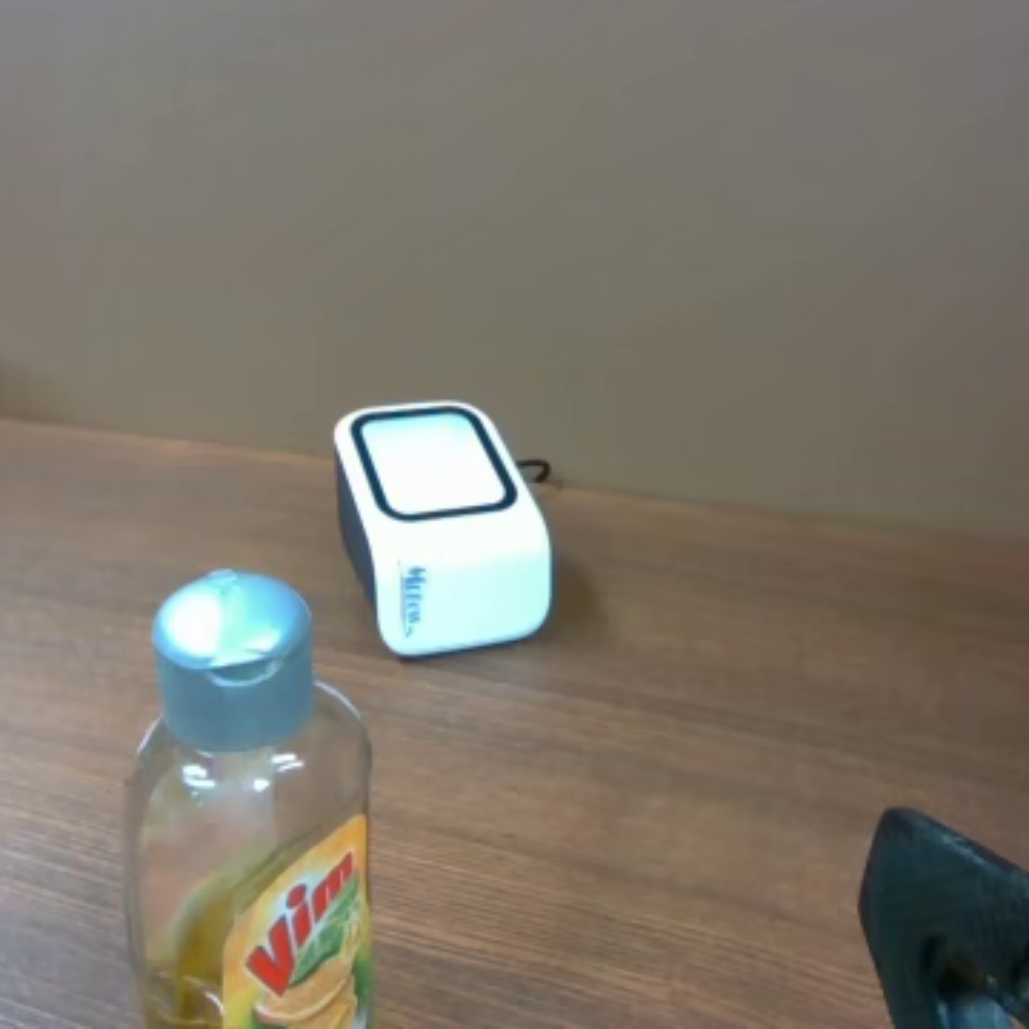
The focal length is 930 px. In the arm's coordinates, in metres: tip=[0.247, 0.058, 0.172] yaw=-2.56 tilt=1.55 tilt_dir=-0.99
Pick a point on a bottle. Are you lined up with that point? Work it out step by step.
Bottle: at (250, 767)
Spot straight below the gripper: below the image
Offset right in the image ≈ -0.032 m
Offset up in the image ≈ 0.073 m
Image right, in the arm's axes = (cos(yaw), sin(yaw)) = (cos(-2.56), sin(-2.56)) = (-0.836, -0.549)
Image up, in the arm's axes = (-sin(yaw), cos(yaw)) = (0.549, -0.836)
Move = offset right × image right + offset up × image up = -0.032 × (-0.836, -0.549) + 0.073 × (0.549, -0.836) = (0.067, -0.043) m
Target = tip + move = (0.247, 0.058) + (0.067, -0.043) = (0.314, 0.015) m
Distance to move = √(0.067² + (-0.043)²) = 0.080 m
Lined up (within 0.02 m)? 0.080 ≥ 0.02, so no
